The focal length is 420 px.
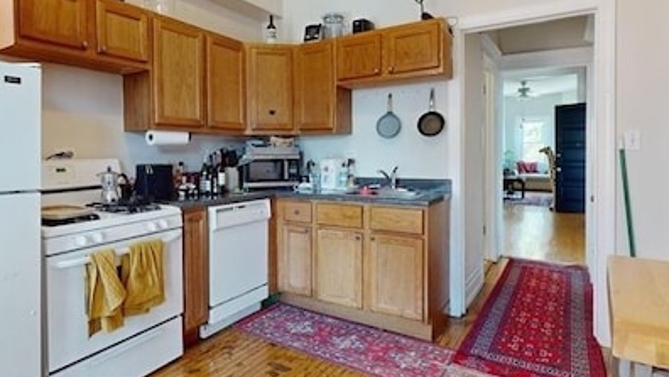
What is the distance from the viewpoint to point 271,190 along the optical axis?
10.9ft

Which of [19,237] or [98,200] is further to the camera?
[98,200]

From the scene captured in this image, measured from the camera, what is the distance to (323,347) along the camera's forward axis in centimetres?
274

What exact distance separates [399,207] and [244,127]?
1401 mm

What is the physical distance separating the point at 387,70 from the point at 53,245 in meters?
2.36

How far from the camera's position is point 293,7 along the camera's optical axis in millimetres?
3773

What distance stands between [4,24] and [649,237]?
148 inches

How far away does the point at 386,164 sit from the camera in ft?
11.6

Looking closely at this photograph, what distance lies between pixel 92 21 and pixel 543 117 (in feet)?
40.4

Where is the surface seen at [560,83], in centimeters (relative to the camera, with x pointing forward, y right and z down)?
(978, 513, -245)

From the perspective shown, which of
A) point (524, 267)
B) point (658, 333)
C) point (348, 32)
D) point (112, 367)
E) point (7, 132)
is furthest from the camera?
point (524, 267)

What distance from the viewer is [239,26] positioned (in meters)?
3.68

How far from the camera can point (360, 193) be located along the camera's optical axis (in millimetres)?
3128

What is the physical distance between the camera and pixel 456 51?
3.10m

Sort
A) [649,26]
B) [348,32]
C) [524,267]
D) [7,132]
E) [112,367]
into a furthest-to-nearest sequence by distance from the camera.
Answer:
[524,267] → [348,32] → [649,26] → [112,367] → [7,132]

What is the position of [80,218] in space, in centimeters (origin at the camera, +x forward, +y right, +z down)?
(201, -127, 15)

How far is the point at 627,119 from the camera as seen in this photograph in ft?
8.71

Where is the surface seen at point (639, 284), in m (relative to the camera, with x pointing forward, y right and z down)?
(1.23, 0.82, 0.25)

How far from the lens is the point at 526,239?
589 centimetres

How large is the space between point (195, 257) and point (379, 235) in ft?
4.03

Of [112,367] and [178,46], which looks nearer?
[112,367]

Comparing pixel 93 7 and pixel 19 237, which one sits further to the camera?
pixel 93 7

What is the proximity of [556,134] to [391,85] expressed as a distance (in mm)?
6218
